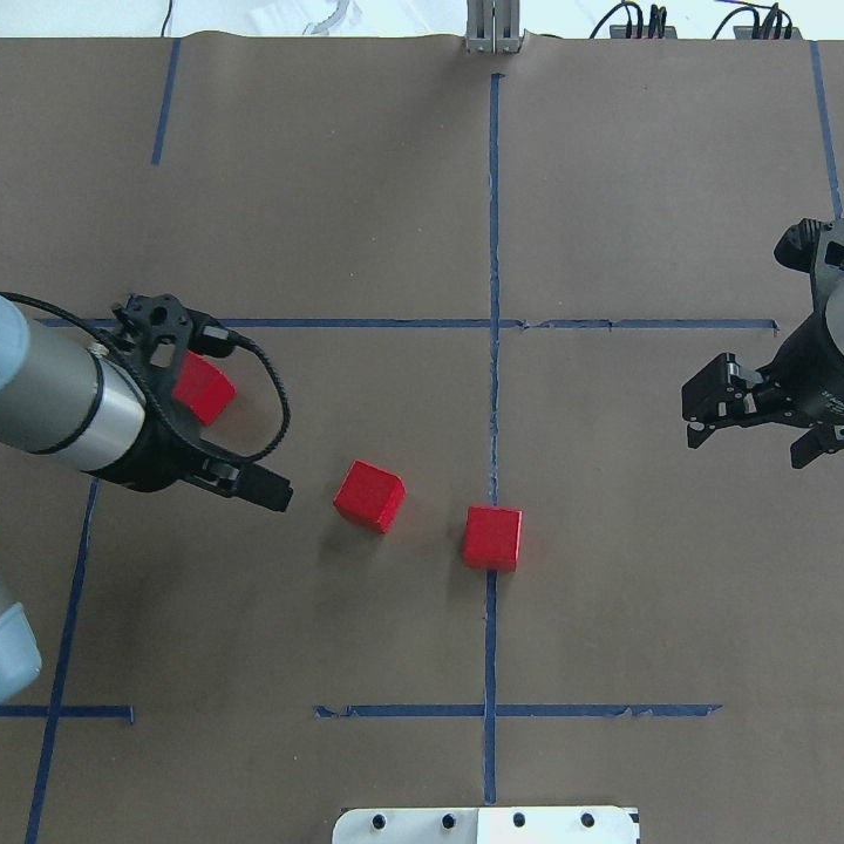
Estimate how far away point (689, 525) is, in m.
0.819
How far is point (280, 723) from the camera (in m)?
0.751
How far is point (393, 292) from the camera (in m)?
0.907
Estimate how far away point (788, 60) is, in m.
1.028
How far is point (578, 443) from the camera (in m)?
0.852
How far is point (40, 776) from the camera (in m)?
0.733
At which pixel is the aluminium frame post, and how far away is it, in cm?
(490, 26), 99.2 cm
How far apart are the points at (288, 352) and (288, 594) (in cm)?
26.0
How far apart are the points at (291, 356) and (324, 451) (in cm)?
11.5
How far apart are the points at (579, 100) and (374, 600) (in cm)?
64.7
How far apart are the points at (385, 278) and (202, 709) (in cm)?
47.8
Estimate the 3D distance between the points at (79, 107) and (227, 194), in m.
0.229
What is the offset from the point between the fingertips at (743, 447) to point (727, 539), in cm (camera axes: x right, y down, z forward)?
2.6, 9.7, 14.9
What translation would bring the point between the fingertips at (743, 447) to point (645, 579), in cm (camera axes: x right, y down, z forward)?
-5.9, 13.3, 13.0
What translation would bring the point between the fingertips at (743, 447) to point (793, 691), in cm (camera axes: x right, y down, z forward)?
7.3, 23.1, 9.7
